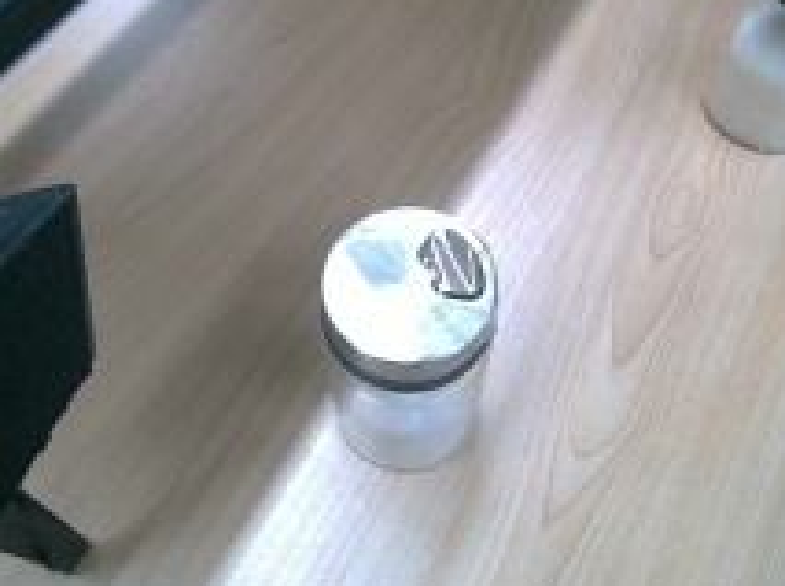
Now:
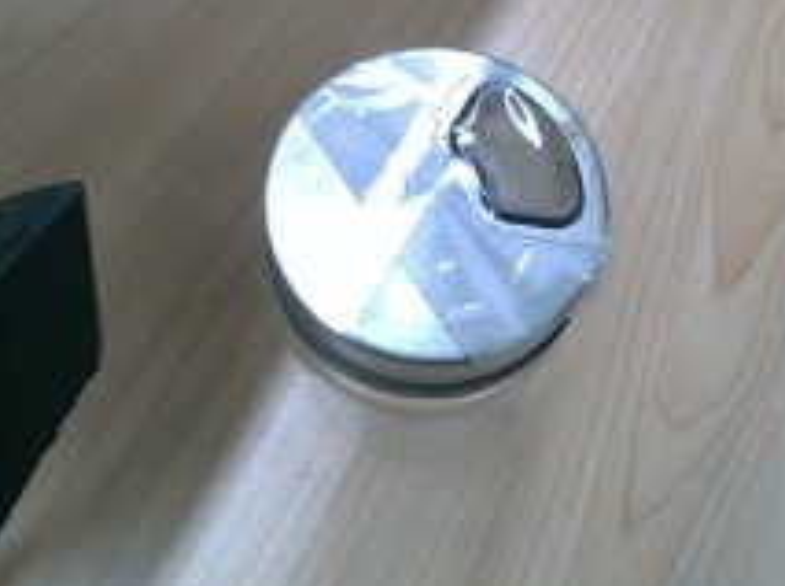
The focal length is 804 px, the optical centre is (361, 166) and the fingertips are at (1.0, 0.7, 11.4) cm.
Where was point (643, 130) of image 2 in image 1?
[566, 260]
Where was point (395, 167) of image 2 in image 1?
[390, 269]
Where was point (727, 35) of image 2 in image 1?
[627, 195]
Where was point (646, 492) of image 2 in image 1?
[561, 497]
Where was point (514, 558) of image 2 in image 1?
[470, 540]
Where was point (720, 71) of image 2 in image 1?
[621, 220]
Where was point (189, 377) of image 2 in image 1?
[258, 416]
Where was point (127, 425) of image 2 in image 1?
[215, 446]
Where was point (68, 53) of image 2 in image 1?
[178, 200]
